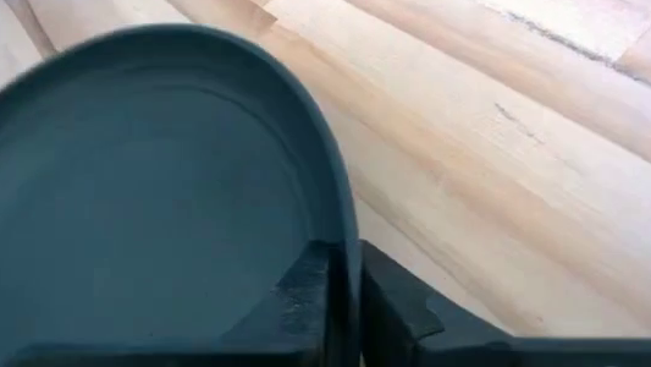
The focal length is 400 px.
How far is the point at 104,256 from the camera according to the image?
0.453 feet

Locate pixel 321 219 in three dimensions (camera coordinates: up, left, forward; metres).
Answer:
(-0.010, 0.001, 0.115)

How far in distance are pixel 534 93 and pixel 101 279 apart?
0.508ft

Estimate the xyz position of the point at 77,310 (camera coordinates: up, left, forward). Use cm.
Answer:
(-4.4, 8.7, 13.3)

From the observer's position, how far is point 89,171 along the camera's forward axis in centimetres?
15.4

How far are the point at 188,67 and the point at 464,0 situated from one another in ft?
0.339

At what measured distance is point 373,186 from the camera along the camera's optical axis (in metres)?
0.124

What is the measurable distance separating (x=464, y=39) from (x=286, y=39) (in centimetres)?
6.7

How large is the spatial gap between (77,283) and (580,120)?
0.172 meters

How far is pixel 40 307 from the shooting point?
13.7 cm

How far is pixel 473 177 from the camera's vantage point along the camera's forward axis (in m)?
0.117

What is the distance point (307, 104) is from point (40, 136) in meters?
0.123

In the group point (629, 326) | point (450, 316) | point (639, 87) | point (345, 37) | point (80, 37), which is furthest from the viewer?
point (80, 37)

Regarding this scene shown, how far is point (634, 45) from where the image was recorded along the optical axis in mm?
120

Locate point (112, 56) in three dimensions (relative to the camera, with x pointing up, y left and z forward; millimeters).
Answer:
(51, 85, 154)

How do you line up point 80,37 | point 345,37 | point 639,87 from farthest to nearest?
1. point 80,37
2. point 345,37
3. point 639,87

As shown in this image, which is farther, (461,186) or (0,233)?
(0,233)

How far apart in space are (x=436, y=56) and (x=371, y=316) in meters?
0.091

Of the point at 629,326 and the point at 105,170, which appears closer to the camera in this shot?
the point at 629,326

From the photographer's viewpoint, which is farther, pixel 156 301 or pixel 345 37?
pixel 345 37

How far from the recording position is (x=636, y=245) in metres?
0.100

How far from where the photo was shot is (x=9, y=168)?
0.526 feet

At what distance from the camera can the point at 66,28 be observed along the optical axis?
0.205 m
